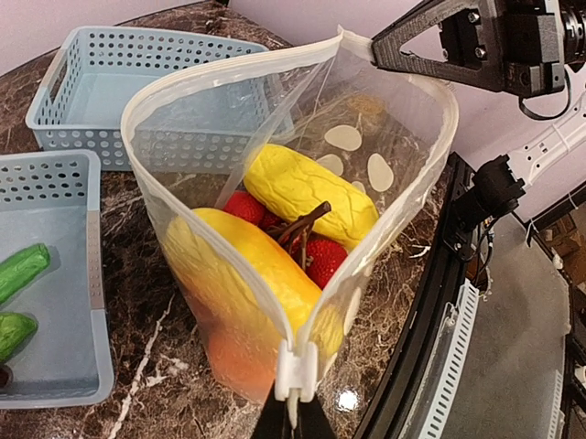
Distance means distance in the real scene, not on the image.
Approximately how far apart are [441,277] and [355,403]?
245 millimetres

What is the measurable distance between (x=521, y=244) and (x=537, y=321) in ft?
0.626

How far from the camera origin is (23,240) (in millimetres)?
247

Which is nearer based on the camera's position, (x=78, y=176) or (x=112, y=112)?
(x=78, y=176)

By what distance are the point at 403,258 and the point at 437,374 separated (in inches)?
6.77

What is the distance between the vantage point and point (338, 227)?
21.0 cm

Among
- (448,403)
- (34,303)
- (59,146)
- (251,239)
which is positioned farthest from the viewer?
(448,403)

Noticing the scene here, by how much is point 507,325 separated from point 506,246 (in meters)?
0.192

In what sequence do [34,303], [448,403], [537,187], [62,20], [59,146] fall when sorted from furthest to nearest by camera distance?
[537,187] → [62,20] → [448,403] → [59,146] → [34,303]

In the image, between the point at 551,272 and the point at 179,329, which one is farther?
the point at 551,272

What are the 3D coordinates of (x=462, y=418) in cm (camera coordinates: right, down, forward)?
(24.6, 27.2, 32.6)

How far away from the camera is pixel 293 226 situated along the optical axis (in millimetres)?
200

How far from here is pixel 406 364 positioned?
342mm

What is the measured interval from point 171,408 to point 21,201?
259mm

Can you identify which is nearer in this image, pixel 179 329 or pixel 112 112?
pixel 179 329

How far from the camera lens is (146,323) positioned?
26.7 centimetres

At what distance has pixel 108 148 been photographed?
28.7cm

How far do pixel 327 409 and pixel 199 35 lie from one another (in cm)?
50.3

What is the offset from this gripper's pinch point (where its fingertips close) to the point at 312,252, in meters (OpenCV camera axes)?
(0.016, -0.033, 0.116)

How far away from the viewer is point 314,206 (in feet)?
0.674

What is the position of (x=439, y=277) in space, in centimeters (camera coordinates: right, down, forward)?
(23.5, 8.6, 43.6)

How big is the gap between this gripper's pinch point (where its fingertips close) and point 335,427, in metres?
0.250

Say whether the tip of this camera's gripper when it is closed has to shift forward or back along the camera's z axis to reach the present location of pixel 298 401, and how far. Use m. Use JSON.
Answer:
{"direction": "back", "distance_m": 0.019}

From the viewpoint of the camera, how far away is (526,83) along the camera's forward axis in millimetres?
123

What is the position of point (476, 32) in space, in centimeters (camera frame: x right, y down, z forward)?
(10.7, -10.5, 13.0)

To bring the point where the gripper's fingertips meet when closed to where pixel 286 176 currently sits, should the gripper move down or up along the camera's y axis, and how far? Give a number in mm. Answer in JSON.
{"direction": "up", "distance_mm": 84}

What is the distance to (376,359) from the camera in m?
0.333
